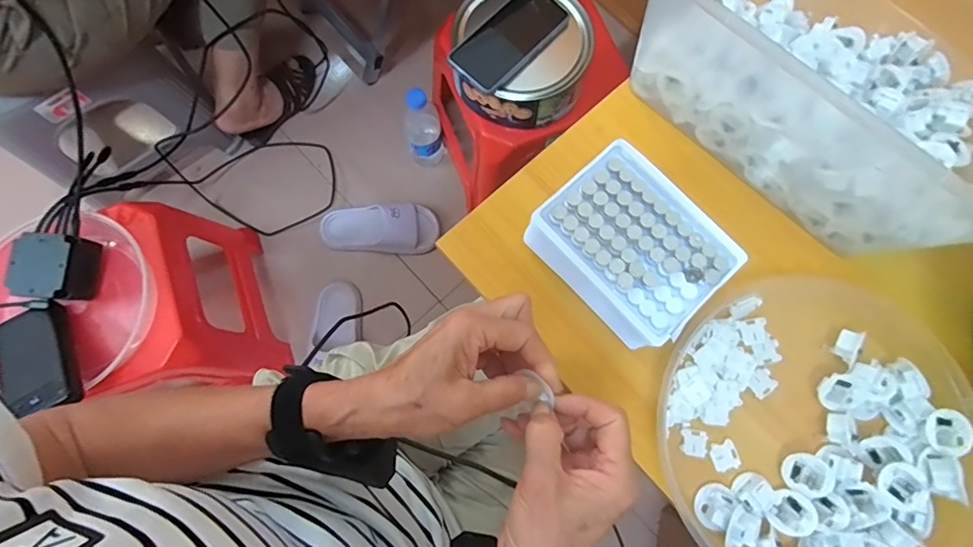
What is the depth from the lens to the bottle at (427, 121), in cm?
85.9
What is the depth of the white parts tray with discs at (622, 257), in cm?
37.8
